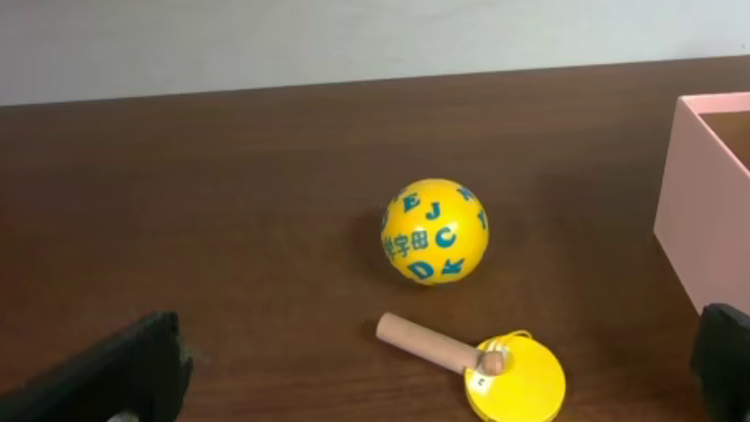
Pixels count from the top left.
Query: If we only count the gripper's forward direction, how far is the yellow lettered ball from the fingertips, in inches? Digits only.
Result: 7.7
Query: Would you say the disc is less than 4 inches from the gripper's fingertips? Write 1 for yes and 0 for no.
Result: 0
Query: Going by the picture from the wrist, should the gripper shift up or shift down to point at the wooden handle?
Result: down
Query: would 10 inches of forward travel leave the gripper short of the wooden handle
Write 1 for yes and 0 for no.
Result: 0
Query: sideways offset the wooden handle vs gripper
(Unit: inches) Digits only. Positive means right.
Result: +0.2
